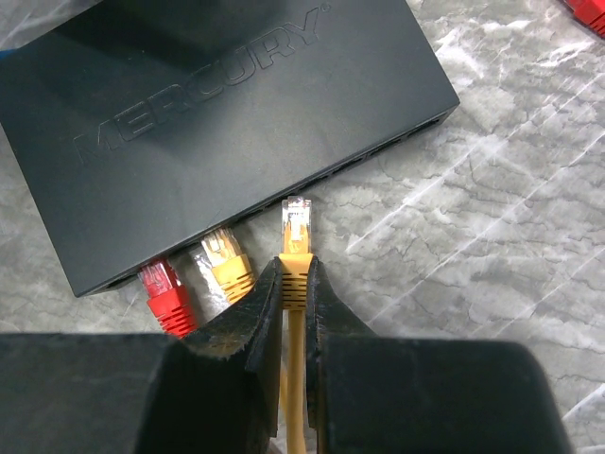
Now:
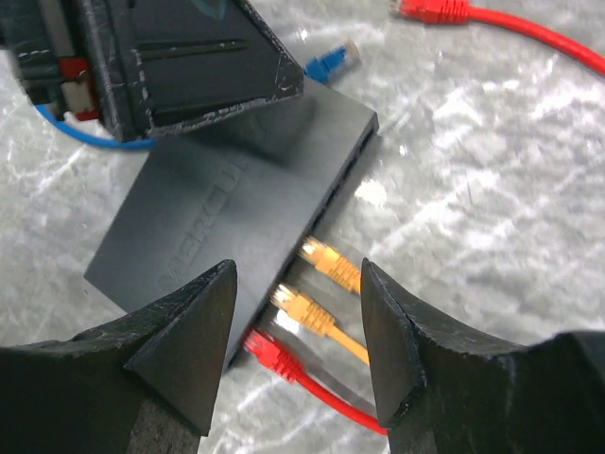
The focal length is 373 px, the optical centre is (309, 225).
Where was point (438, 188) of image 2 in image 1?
[431, 162]
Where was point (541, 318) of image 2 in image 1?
[561, 321]
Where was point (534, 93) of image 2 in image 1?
[547, 36]
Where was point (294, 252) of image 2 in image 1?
moved
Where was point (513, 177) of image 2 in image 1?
[524, 144]
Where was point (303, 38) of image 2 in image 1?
out of view
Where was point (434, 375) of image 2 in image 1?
on the gripper
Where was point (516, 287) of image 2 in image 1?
[531, 283]
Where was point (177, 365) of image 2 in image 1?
on the gripper
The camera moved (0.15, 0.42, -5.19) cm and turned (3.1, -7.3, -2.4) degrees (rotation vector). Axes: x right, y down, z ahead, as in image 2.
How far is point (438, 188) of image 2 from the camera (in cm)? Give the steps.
Same point in image 1: (431, 162)
Lens distortion: small
With the camera's turn undone = (431, 162) rotated by (-3.1, 7.3, 2.4) degrees = (487, 186)
Shift in x = 487 - 438 = 49 px
Pixels from centre = 487 - 309 = 178 px
Depth = (focal length * move right - pixels from centre * move ahead) / shift = (373 * 0.15 - 178 * (-5.19)) / 49 = (55.95 - (-923.82)) / 49 = 979.77 / 49 = 20.0 cm
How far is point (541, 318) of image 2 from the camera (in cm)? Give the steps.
Same point in image 1: (561, 321)
Lens distortion: small
With the camera's turn undone = (561, 321) rotated by (-3.1, 7.3, 2.4) degrees = (637, 367)
Shift in x = 637 - 541 = 96 px
Pixels from centre = 637 - 309 = 328 px
Depth = (focal length * move right - pixels from centre * move ahead) / shift = (373 * 0.15 - 328 * (-5.19)) / 96 = (55.95 - (-1702.32)) / 96 = 1758.27 / 96 = 18.3 cm
